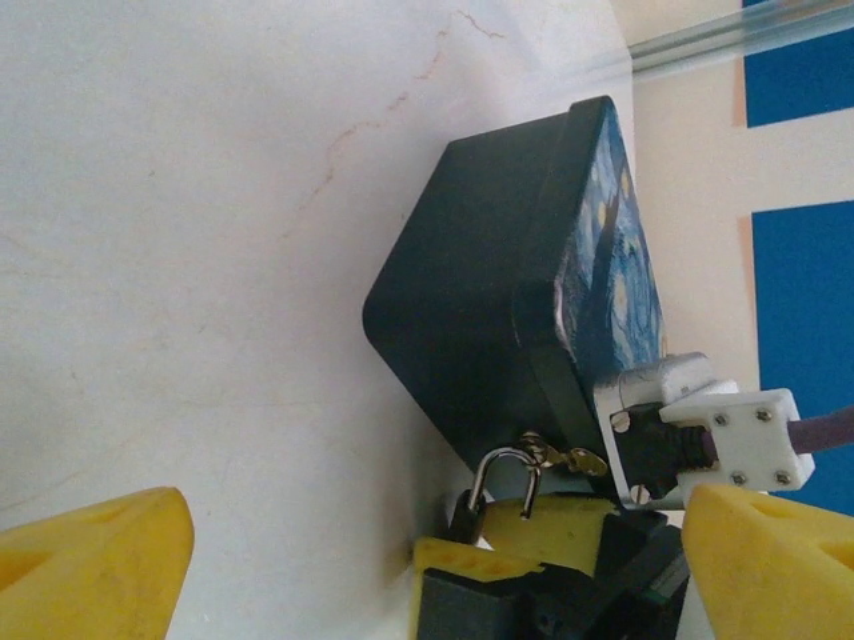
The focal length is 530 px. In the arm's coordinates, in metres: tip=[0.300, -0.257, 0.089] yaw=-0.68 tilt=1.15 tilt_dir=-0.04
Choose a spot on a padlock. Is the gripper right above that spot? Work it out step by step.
Padlock: at (470, 512)
Where the gripper would land: (183, 481)
Offset right in the picture ≈ 0.120 m
Offset up in the picture ≈ -0.031 m
Picture right, in the arm's axes = (cos(yaw), sin(yaw)) = (cos(-0.68), sin(-0.68)) = (0.778, -0.629)
Picture up, in the arm's axes = (-sin(yaw), cos(yaw)) = (0.629, 0.778)
Move = offset right * picture right + offset up * picture up = 0.120 * (0.778, -0.629) + (-0.031) * (0.629, 0.778) = (0.074, -0.100) m
New position = tip + move = (0.300, -0.257) + (0.074, -0.100) = (0.374, -0.357) m
Length of the move = sqrt(0.074^2 + (-0.100)^2) = 0.124 m
Lined up (within 0.02 m)? 0.124 >= 0.02, so no
